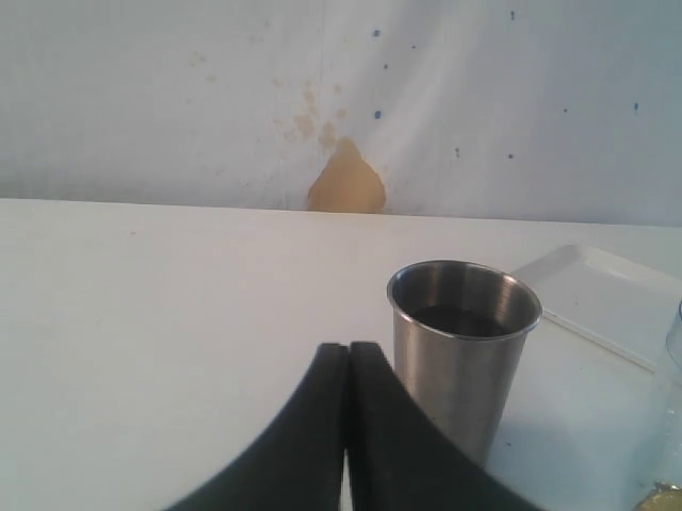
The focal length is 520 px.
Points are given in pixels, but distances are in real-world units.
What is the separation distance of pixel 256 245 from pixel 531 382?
1.123ft

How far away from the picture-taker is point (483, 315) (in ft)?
1.120

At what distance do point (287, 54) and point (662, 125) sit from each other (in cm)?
49.4

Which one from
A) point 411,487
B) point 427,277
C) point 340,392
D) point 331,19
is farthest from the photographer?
point 331,19

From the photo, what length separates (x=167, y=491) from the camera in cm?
31.4

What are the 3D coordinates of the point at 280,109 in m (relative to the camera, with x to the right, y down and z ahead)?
(-0.076, -0.159, 0.676)

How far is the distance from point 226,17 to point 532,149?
42.4 cm

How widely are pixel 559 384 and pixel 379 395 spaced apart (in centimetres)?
38.4

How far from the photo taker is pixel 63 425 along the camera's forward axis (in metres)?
0.358

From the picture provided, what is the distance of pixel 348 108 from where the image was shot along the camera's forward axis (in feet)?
2.219

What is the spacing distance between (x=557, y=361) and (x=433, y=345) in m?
0.224

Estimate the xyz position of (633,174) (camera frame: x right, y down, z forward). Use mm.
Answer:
(401, -79, 722)

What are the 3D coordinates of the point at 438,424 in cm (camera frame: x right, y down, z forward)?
(5.8, 11.3, 31.0)

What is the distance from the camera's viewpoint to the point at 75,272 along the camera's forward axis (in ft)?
1.794

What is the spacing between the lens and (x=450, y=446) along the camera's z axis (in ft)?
0.251

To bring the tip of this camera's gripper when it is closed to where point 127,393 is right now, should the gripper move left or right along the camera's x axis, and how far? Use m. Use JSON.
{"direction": "left", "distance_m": 0.157}

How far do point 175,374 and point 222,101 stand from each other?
1.251 ft

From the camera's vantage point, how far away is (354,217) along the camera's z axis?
2.383ft

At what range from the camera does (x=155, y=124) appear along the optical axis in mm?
682

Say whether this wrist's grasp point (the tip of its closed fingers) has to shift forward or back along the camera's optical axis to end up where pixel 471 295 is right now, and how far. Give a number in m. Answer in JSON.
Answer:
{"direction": "forward", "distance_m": 0.226}

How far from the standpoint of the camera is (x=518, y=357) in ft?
0.985

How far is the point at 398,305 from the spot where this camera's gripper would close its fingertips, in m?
0.197

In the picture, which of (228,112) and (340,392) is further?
(228,112)

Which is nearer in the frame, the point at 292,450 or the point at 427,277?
the point at 292,450

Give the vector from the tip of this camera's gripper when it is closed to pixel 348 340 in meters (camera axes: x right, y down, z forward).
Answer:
(0.007, 0.063, 0.341)

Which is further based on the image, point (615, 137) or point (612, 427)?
point (615, 137)

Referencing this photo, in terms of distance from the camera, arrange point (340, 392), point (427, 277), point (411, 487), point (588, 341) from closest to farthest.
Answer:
1. point (411, 487)
2. point (340, 392)
3. point (427, 277)
4. point (588, 341)
